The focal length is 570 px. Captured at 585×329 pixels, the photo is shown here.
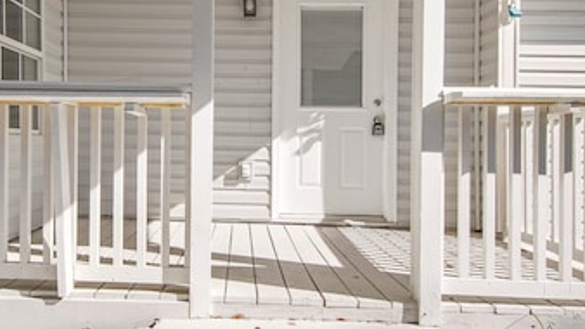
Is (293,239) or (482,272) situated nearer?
(482,272)

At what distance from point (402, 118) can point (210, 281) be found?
8.29 feet

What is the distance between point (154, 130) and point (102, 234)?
3.44 feet

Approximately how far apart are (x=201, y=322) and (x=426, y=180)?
3.82ft

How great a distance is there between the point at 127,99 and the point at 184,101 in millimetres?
251

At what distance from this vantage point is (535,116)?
2762 millimetres

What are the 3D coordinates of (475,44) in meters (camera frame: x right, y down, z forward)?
(1.39, -0.94, 4.61)

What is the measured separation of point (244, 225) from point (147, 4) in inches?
75.1

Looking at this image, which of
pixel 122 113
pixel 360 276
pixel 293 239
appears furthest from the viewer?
pixel 293 239

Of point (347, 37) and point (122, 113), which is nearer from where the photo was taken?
point (122, 113)

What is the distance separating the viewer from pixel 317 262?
10.9 ft

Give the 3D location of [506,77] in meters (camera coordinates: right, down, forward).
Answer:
(1.51, -0.64, 4.33)

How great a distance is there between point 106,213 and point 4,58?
156 cm

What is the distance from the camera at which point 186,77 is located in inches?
176

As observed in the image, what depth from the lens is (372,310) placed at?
104 inches

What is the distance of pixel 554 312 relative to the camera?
9.00ft

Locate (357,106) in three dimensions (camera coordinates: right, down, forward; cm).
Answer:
(50, -47, 465)

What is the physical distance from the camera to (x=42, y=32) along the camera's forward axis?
3953 millimetres

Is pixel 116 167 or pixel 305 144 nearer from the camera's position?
pixel 116 167

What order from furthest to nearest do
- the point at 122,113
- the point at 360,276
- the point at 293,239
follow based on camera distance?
1. the point at 293,239
2. the point at 360,276
3. the point at 122,113

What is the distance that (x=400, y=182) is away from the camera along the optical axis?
4.66 m

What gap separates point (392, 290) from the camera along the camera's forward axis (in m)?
2.86

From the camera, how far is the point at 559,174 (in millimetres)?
2851
